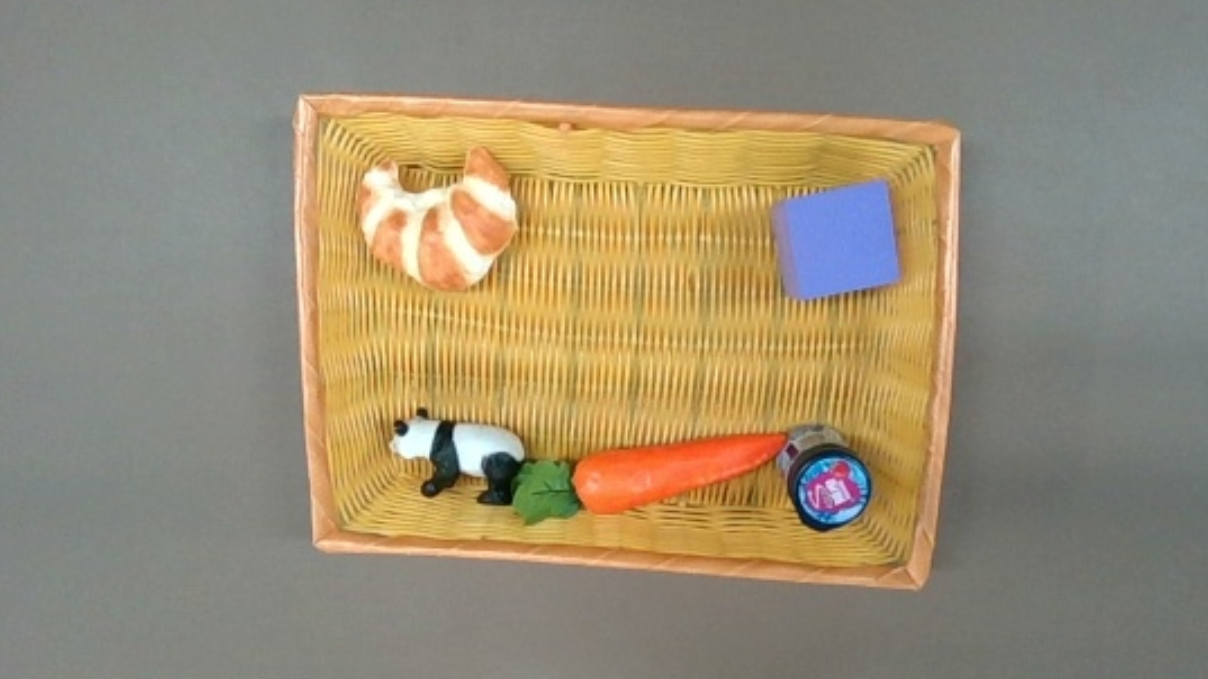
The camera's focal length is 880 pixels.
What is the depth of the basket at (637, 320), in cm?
53.9
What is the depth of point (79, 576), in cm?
63.7
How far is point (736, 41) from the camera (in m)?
0.558
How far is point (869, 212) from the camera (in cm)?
50.9
